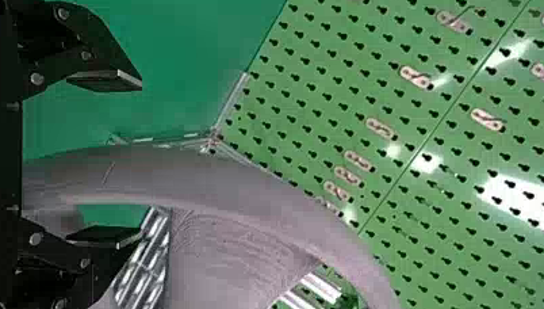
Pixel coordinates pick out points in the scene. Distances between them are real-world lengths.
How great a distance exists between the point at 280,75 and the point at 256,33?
0.422ft

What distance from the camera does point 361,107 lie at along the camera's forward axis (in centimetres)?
76.7

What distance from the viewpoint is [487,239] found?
751 millimetres

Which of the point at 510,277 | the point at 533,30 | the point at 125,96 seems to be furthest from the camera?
the point at 510,277

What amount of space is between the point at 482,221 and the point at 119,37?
0.881m

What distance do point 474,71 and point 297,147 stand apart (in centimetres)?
46.9

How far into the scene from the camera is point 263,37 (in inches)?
30.35

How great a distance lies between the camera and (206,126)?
0.784 metres

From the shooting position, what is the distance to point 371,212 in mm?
792

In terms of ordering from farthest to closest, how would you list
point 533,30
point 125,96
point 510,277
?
1. point 510,277
2. point 533,30
3. point 125,96

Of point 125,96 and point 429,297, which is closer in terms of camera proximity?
point 125,96

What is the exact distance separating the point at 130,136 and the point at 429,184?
71.2 centimetres

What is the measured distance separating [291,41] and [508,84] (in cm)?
53.5

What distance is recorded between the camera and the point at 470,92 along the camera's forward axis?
0.721 m

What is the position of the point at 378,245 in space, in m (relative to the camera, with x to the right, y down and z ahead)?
(0.290, 0.250, 0.798)

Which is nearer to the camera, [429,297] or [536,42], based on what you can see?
[536,42]

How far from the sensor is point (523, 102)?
0.704 metres

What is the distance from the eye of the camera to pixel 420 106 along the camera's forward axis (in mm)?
745

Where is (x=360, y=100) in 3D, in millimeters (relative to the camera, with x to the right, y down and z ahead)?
(231, -139, 767)

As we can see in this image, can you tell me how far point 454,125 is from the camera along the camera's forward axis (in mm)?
743

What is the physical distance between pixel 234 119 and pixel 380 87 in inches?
15.69

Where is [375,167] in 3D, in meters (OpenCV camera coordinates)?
(0.274, 0.034, 0.778)

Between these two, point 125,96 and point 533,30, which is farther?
point 533,30
